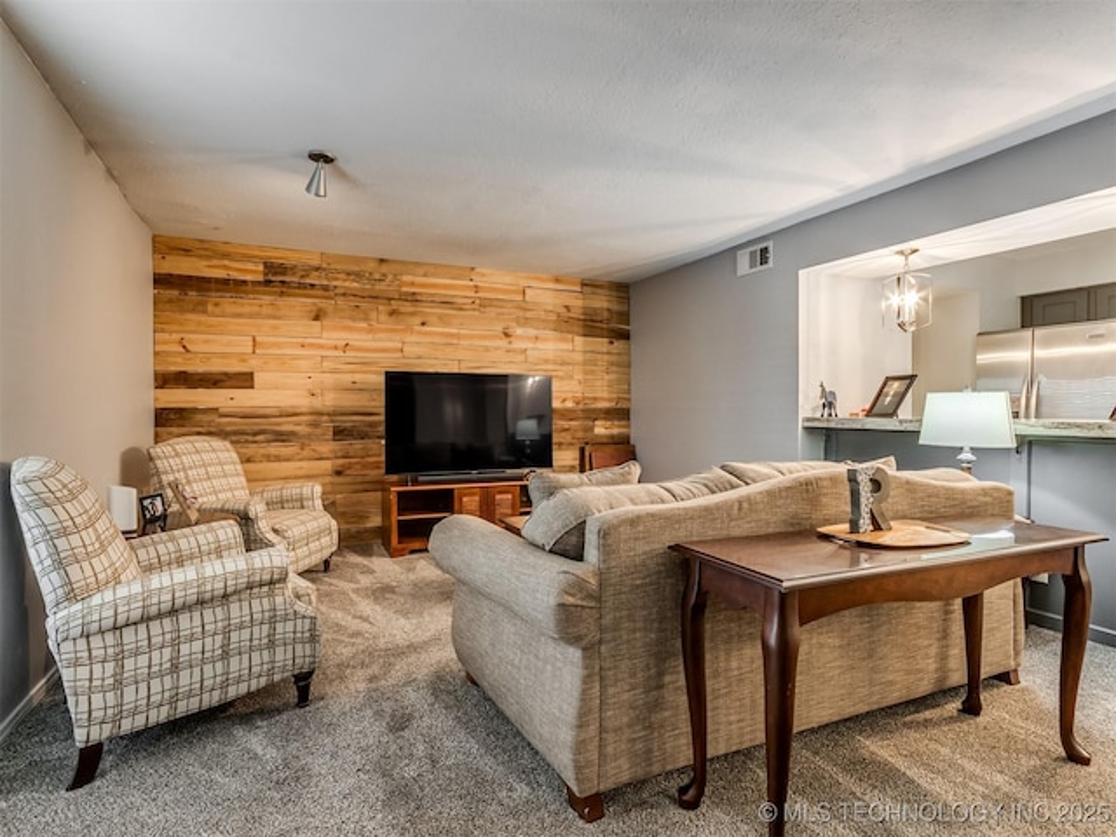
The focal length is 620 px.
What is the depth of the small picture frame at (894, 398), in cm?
416.8
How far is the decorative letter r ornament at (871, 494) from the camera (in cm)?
192.1
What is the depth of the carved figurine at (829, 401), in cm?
430.5
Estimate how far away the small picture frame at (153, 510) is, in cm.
314.0
